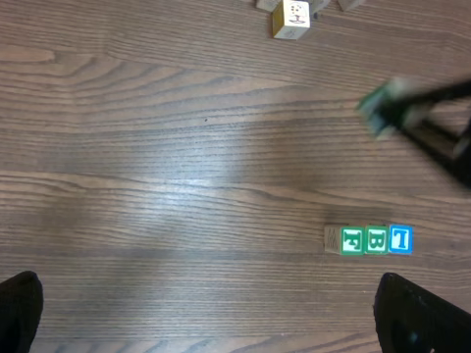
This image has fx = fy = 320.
Placing a thin print of this photo face up on a lightbox and looking down, which side would the blue block at 401,231 appear on: left or right? Right.
Which direction, right or left, do you sweep the blue block at 401,231 to get it farther from the gripper, as the camera sees it? Right.
